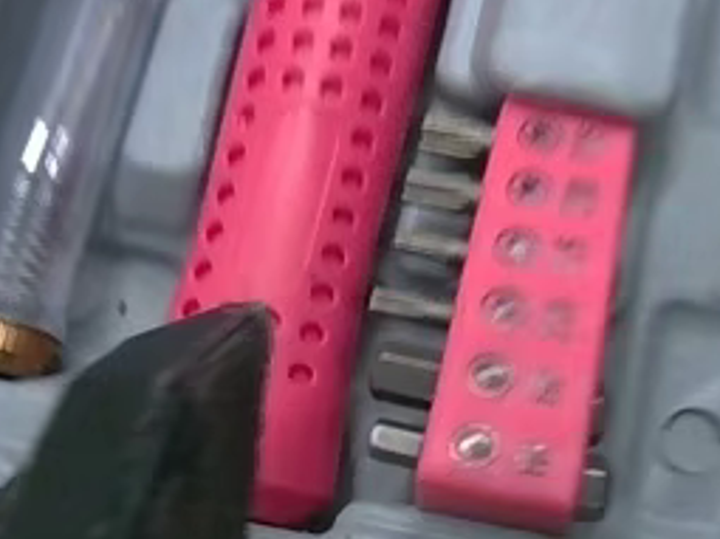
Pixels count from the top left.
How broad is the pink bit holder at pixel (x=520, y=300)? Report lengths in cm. 1.7
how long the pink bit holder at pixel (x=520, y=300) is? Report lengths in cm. 4.8
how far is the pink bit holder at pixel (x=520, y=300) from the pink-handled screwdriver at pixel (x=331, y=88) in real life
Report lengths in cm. 3.3
